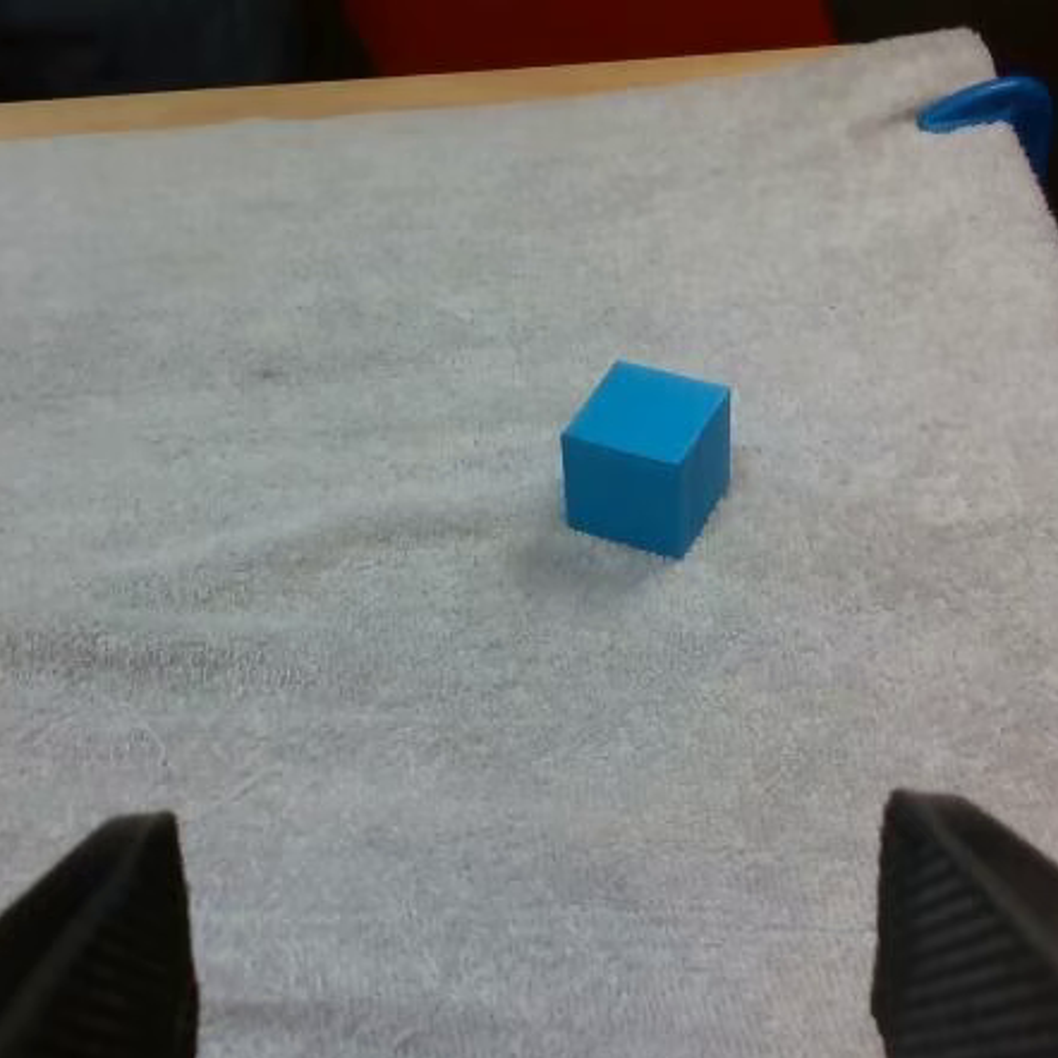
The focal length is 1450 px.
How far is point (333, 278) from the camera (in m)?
0.578
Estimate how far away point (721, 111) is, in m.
0.635
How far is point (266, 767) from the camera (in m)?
0.409
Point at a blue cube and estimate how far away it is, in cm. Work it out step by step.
Pixel: (645, 444)
Endpoints: (624, 543), (667, 371)
Span in pixels = √((667 - 624)² + (543 - 371)²) = 177 px
True span ≈ 5.5 cm
Depth = focal length × true span / span in pixels = 1450 × 5.5 / 177 = 45.1 cm
